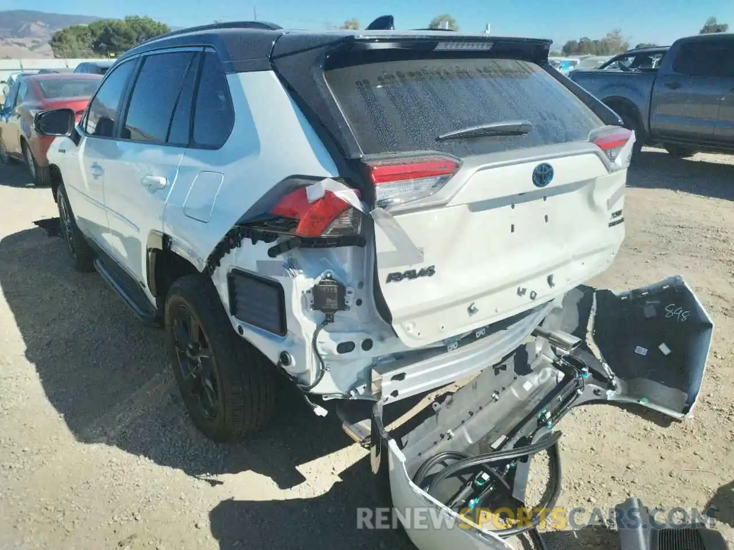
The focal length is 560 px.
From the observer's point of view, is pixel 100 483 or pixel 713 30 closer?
pixel 100 483

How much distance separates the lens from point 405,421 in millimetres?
2816

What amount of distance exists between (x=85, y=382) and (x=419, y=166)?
2658 millimetres

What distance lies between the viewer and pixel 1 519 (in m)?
2.48

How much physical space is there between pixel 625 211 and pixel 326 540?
579 cm

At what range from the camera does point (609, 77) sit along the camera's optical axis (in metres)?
9.78

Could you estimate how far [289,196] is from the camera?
6.57 ft

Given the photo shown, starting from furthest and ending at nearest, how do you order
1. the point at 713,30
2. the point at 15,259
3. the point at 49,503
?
the point at 713,30
the point at 15,259
the point at 49,503

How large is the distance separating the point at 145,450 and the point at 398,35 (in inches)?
92.6

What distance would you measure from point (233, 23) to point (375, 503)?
7.95 ft

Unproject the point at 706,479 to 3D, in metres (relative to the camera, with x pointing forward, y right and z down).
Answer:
(2.63, 1.59, 0.96)

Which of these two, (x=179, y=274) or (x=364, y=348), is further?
(x=179, y=274)

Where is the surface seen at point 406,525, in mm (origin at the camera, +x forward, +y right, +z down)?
(2033, 142, 908)

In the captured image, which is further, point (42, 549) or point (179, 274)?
point (179, 274)

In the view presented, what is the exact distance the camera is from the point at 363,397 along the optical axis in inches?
86.0

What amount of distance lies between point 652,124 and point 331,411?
8.82 meters

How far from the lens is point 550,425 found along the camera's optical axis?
8.56ft

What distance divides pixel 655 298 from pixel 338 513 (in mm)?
2084

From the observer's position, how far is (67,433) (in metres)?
3.03

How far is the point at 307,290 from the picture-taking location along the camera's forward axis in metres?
1.99

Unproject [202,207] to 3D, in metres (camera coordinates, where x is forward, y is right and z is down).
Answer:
(2.41, -0.71, -0.29)

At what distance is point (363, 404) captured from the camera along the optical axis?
93.6 inches

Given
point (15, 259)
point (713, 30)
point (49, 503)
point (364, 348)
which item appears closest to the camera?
point (364, 348)
